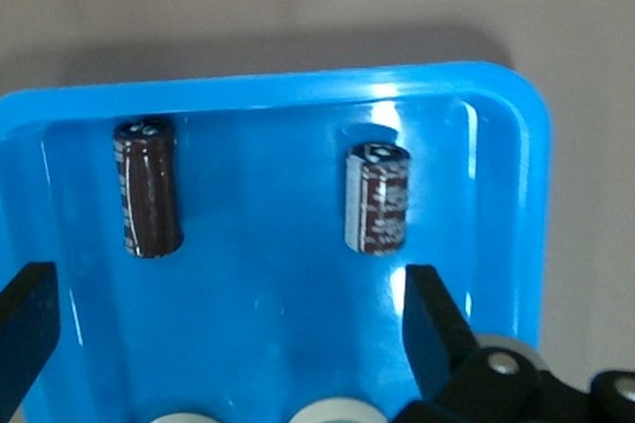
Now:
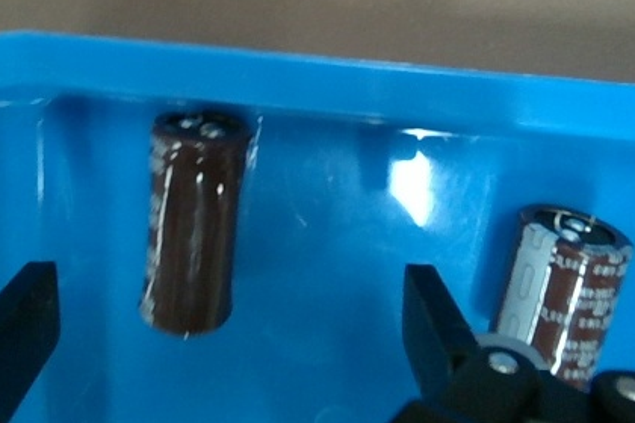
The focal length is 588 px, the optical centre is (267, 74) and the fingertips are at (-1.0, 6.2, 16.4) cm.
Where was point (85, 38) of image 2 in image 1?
[61, 89]
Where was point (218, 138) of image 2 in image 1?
[154, 134]
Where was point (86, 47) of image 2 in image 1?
[63, 94]
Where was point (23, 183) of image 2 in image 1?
[38, 180]
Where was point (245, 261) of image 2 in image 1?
[189, 206]
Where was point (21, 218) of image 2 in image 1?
[40, 202]
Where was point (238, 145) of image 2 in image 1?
[167, 137]
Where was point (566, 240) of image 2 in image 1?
[370, 162]
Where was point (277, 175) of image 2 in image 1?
[200, 150]
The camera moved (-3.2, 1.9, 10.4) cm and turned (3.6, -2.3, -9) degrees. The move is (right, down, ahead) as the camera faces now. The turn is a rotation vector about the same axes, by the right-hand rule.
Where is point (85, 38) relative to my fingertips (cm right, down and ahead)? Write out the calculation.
Same point in image 1: (61, 89)
Lens distortion: small
Corrected for the turn = (61, 89) rotated by (-3.6, 2.3, 9) degrees = (84, 95)
Parallax in y = 95 - 38 = 57 px
Pixels from centre = 95 - 74 = 21 px
Depth = (focal length * move down - pixels from centre * move ahead) / parallax = (588 * 1.9 - 21 * 10.4) / 57 = (1117.2 - 218.4) / 57 = 898.8 / 57 = 15.8 cm
Right of the camera = (x - centre x) * depth / focal length = (85 - 267) * 15.8 / 588 = -4.9 cm
Down from the camera = (y - centre y) * depth / focal length = (38 - 74) * 15.8 / 588 = -1.0 cm
From the fingertips = (right, down, depth) - fingertips = (-4.9, -1.0, 15.8) - (-1.0, 6.2, 16.4) = (-3.9, -7.2, -0.6) cm
Between the fingers? no
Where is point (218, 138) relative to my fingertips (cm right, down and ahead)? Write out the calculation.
Same point in image 1: (154, 134)
Lens distortion: small
Corrected for the turn = (154, 134) rotated by (-3.6, 2.3, 9) degrees = (167, 154)
Parallax in x = 167 - 218 = -51 px
Pixels from centre = 167 - 267 = -100 px
Depth = (focal length * move right - pixels from centre * move ahead) / parallax = (588 * (-3.2) - (-100) * 10.4) / (-51) = (-1881.6 - (-1040)) / (-51) = -841.6 / (-51) = 16.5 cm
Right of the camera = (x - centre x) * depth / focal length = (218 - 267) * 16.5 / 588 = -1.4 cm
Down from the camera = (y - centre y) * depth / focal length = (138 - 74) * 16.5 / 588 = 1.8 cm
From the fingertips = (right, down, depth) - fingertips = (-1.4, 1.8, 16.5) - (-1.0, 6.2, 16.4) = (-0.4, -4.4, 0.1) cm
Between the fingers? no
